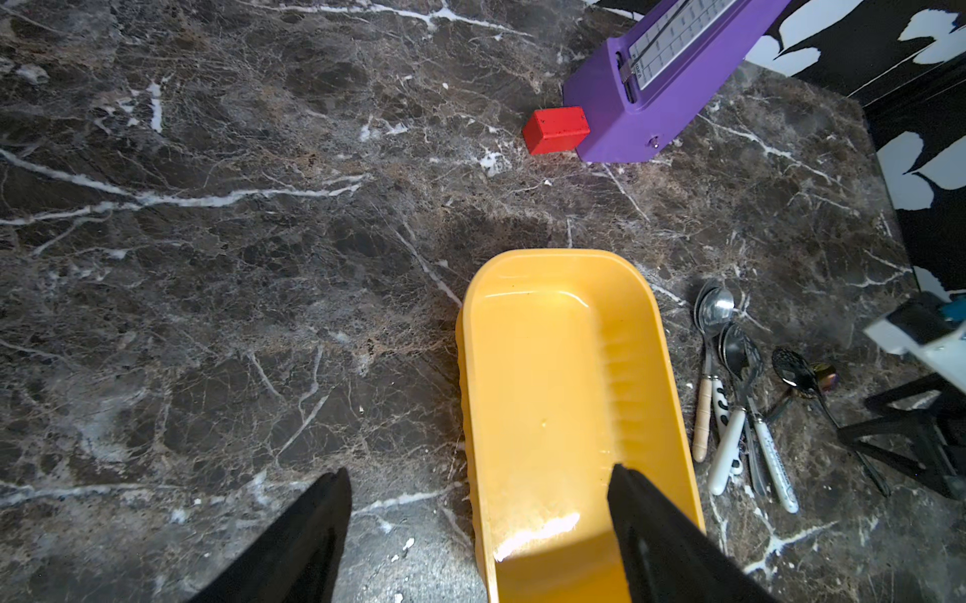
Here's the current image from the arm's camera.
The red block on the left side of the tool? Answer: No.
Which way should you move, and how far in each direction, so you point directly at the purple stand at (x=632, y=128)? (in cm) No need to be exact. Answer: Right: 15 centimeters; up: 7 centimeters.
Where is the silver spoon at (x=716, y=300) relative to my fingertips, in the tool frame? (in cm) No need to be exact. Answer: Right: 26 centimeters; down: 8 centimeters; forward: 26 centimeters.
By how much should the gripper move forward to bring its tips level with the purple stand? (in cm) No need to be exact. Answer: 30 centimeters.
